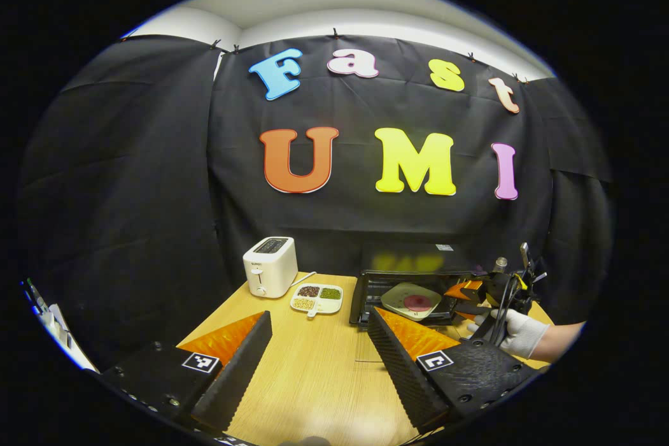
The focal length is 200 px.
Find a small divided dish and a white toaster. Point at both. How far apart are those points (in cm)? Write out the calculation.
Small divided dish: pixel (316, 299), depth ≈ 56.8 cm
White toaster: pixel (270, 262), depth ≈ 53.8 cm
Offset in the image plane ≈ 17.9 cm
Depth offset = 56.8 - 53.8 = 3.0 cm
Straight-line distance = √(offset in the image plane² + depth offset²) = √(17.9² + 3.0²) = 18.1 cm
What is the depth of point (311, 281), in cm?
69.1
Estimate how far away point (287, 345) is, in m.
0.399
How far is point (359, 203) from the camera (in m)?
0.737
